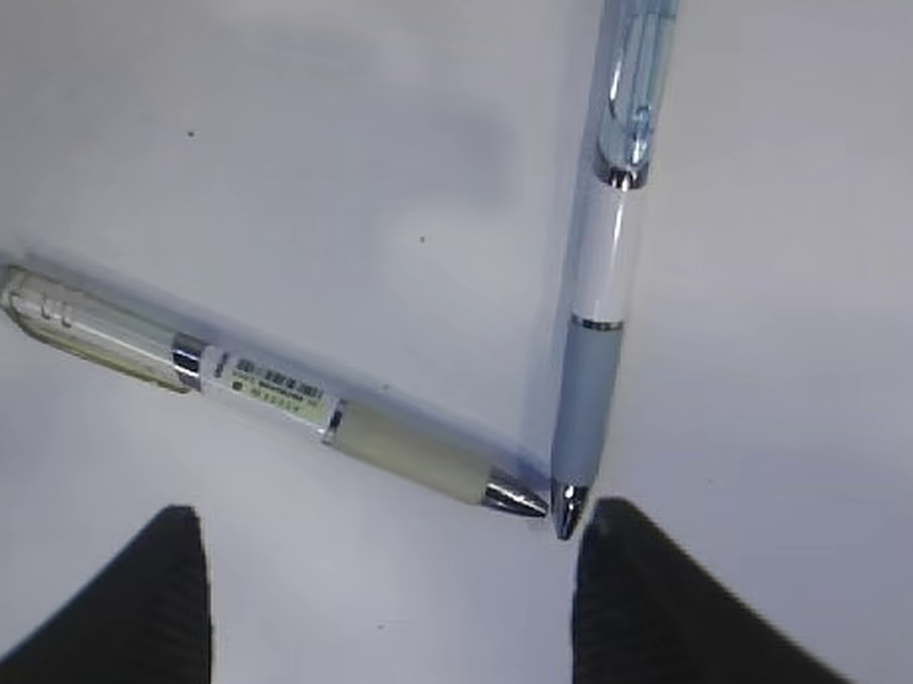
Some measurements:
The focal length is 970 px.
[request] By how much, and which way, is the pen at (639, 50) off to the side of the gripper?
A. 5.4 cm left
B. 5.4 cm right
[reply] B. 5.4 cm right
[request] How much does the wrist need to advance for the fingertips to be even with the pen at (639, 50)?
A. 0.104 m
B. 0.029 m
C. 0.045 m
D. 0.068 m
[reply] A. 0.104 m
